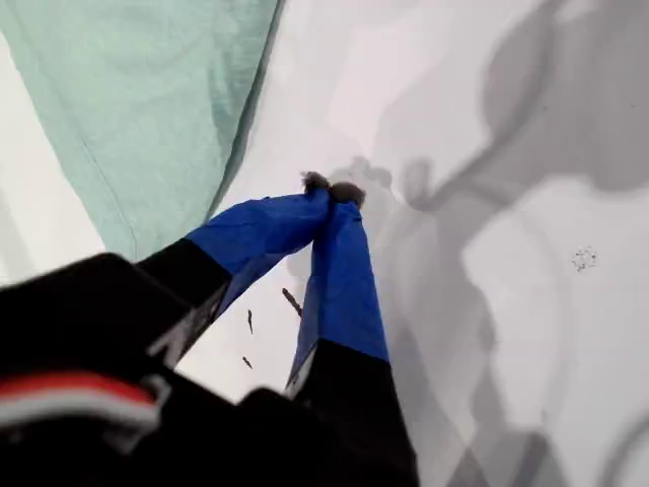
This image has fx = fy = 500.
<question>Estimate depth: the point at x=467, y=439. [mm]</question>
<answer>195 mm, roughly.</answer>
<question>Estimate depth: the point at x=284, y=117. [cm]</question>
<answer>23.5 cm from the camera.</answer>
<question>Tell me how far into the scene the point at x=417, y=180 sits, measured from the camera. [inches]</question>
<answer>That's 7.9 in.</answer>
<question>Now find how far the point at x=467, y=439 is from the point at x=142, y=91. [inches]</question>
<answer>roughly 9.5 in</answer>
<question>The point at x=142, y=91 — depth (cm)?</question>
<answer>Its depth is about 28.0 cm.</answer>
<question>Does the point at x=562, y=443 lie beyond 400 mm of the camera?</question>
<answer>No.</answer>
